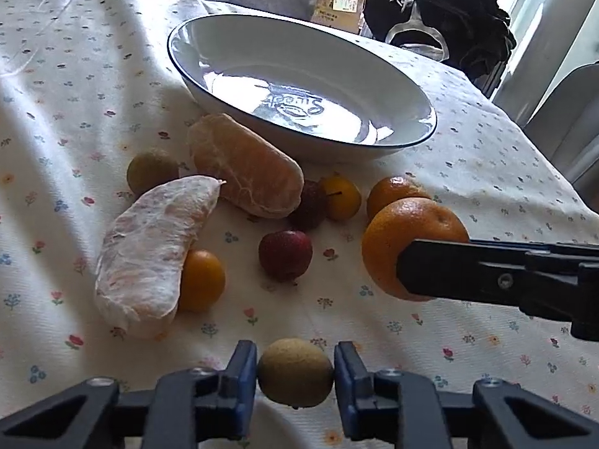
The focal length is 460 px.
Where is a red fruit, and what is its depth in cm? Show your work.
Location: (283, 252)
Edge pixels: (258, 255), (312, 255)
Apparent size = 312 - 258 = 54 px
Actual size ≈ 2.5 cm
Distance from the camera = focal length * actual size / apparent size = 460 * 2.5 / 54 = 21.3 cm
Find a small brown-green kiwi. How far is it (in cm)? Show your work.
Location: (294, 367)
Edge pixels: (295, 338), (295, 407)
Apparent size = 407 - 338 = 69 px
Actual size ≈ 2.1 cm
Distance from the camera = focal length * actual size / apparent size = 460 * 2.1 / 69 = 14.0 cm
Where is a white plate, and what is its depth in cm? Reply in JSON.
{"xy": [304, 87], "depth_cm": 36.9}
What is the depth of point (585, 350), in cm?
25.2
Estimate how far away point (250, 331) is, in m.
0.19
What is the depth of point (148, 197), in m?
0.20
